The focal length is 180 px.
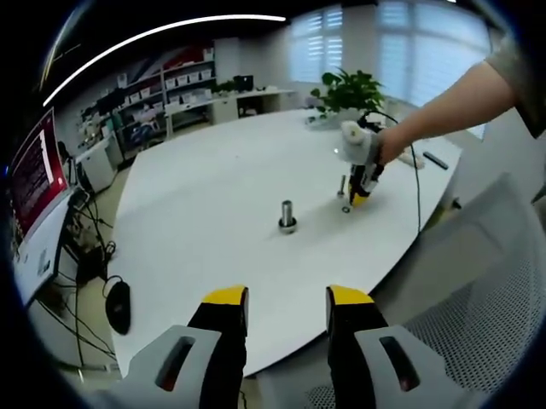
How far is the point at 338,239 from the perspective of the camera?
0.342m

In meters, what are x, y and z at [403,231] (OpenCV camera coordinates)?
(0.275, 0.053, 0.348)

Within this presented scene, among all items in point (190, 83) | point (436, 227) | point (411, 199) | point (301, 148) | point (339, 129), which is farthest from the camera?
point (190, 83)

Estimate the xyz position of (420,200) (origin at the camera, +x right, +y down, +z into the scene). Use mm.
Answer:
(408, -22, 433)

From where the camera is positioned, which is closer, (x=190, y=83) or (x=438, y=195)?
(x=438, y=195)

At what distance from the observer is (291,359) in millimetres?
185

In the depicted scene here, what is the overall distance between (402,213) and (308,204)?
24.7cm

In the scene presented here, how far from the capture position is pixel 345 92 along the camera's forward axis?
30.04 inches

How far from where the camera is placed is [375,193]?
453 mm

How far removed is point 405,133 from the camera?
9.87 inches

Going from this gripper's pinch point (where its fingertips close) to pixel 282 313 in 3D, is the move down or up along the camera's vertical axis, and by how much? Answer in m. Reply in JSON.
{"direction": "down", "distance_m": 0.107}

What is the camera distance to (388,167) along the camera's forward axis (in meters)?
0.578

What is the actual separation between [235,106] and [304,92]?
5.152 feet

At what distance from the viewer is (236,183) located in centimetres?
49.2

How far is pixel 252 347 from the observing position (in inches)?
7.73

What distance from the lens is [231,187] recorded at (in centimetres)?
47.9

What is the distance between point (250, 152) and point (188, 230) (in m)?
0.392

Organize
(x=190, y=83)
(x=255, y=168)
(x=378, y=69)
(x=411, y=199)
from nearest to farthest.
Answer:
(x=411, y=199)
(x=255, y=168)
(x=378, y=69)
(x=190, y=83)

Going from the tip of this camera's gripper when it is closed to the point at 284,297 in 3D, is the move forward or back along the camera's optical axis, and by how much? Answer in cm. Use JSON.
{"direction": "forward", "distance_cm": 13.2}

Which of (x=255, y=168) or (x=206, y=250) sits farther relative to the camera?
(x=255, y=168)

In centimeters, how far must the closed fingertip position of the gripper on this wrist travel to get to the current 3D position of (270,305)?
15.9

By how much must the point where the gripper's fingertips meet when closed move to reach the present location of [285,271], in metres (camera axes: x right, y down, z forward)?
(0.004, 0.056, 0.168)

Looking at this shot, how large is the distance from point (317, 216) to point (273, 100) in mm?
3403

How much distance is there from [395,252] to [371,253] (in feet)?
0.185

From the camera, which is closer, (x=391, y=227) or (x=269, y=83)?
(x=391, y=227)

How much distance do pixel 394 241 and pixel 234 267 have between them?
12.78 inches

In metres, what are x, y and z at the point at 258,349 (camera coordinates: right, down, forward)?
(-0.037, 0.197, 0.194)
